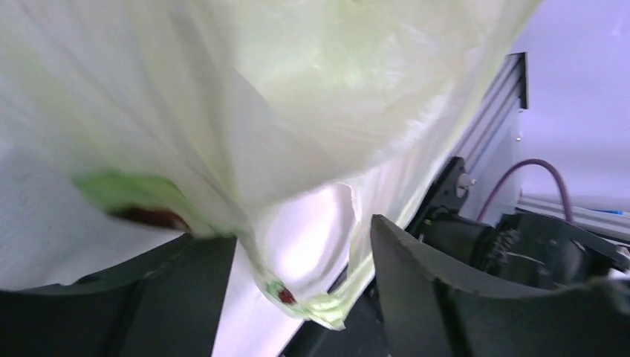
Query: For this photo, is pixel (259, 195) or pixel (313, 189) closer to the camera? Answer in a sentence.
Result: The closer one is pixel (259, 195).
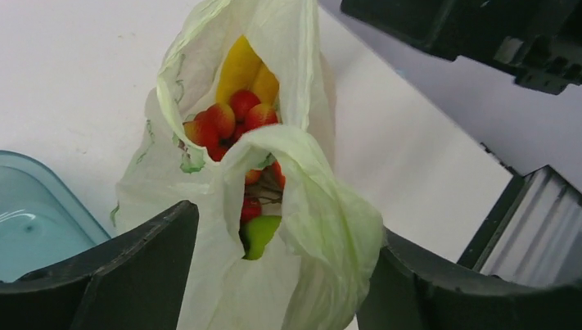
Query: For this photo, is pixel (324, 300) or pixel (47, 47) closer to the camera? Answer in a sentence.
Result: The closer one is pixel (324, 300).
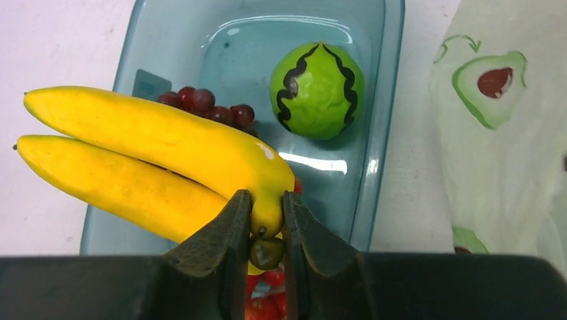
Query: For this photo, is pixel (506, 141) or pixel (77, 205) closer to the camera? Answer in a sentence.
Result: The closer one is pixel (506, 141).
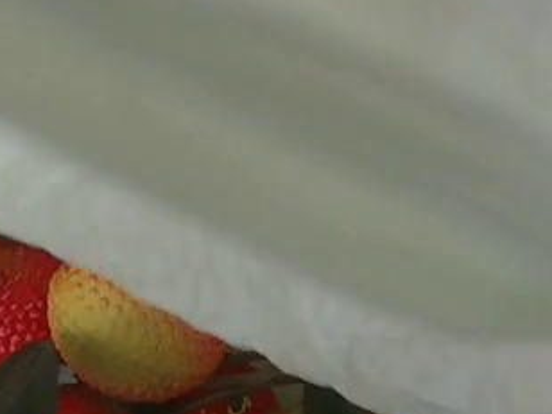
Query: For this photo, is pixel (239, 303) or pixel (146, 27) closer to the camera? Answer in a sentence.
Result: The closer one is pixel (239, 303).
